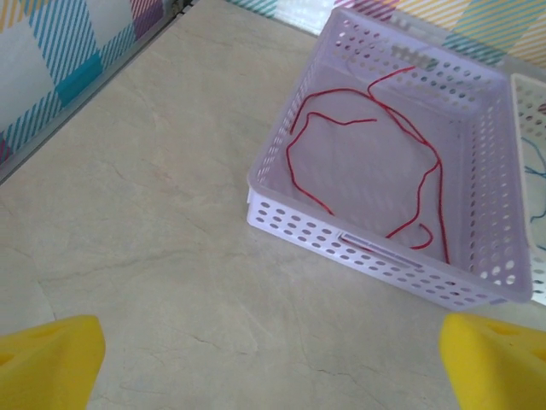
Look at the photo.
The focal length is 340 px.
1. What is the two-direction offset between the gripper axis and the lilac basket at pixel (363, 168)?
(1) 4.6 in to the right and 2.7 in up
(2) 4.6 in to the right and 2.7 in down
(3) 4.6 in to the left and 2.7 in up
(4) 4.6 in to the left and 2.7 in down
(2)
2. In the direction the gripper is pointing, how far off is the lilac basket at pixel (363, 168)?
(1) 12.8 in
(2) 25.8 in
(1)
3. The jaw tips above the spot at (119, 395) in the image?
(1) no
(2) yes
(2)
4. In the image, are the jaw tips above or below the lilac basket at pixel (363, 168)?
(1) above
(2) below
(2)
